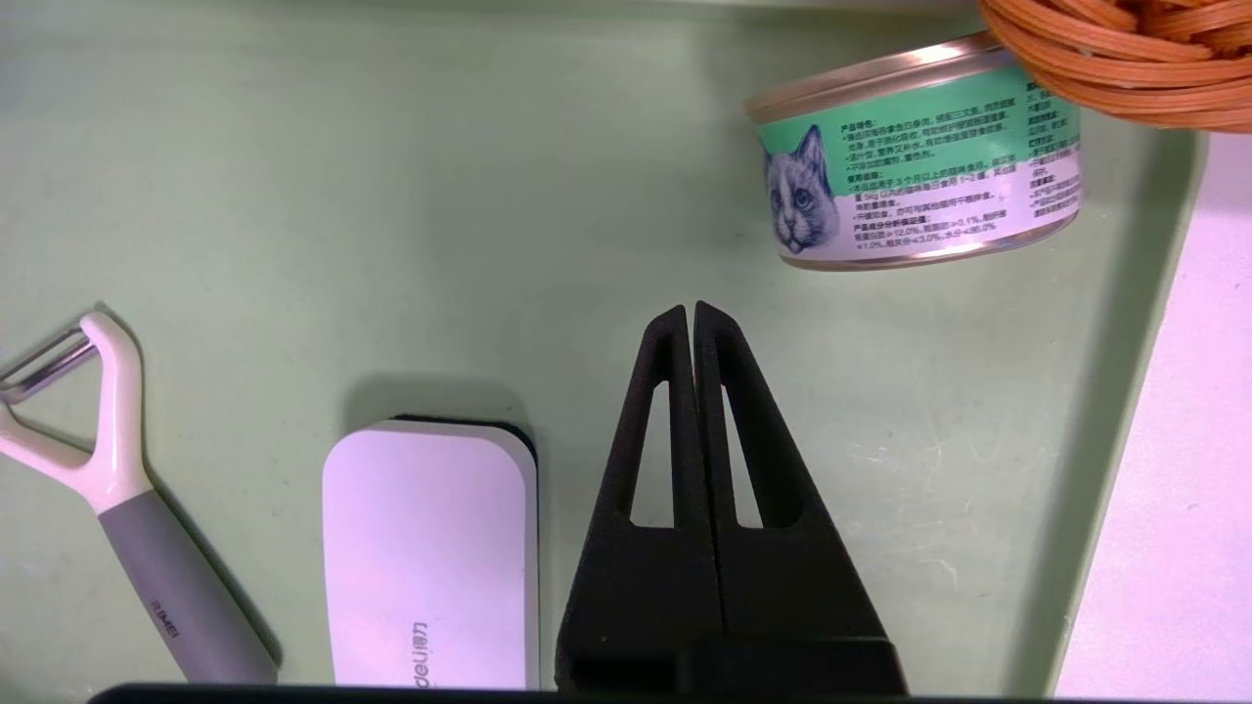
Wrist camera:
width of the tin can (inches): 1.5
